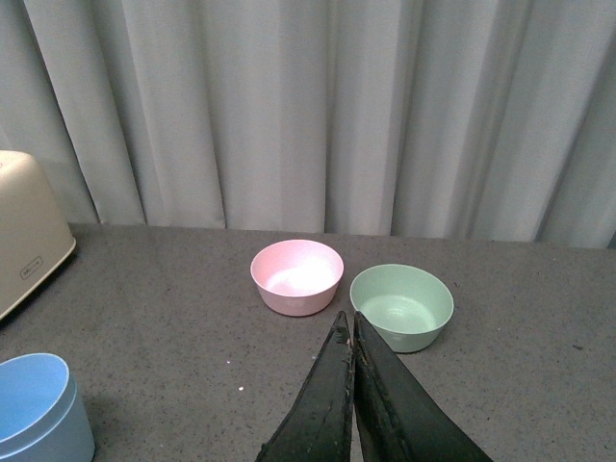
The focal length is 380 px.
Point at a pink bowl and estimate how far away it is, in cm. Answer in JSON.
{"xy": [295, 273], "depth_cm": 55.3}
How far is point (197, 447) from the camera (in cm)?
34.2
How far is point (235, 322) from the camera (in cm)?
47.6
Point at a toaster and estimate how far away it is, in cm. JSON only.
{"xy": [37, 241], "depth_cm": 51.0}
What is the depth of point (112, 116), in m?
0.567
